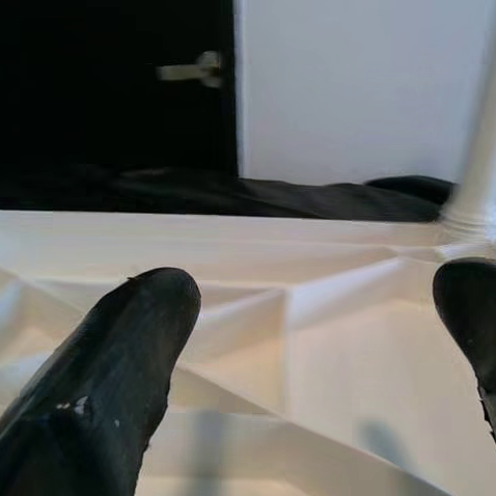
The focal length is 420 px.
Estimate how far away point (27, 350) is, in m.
0.221
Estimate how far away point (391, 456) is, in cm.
15.9
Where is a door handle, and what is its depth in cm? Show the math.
Location: (195, 72)
Endpoints: (156, 69), (220, 69)
Apparent span = 220 − 156 = 64 px
Actual span ≈ 12.2 cm
Distance from the camera = focal length × actual span / apparent span = 420 × 12.2 / 64 = 80.1 cm
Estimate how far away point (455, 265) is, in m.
0.095
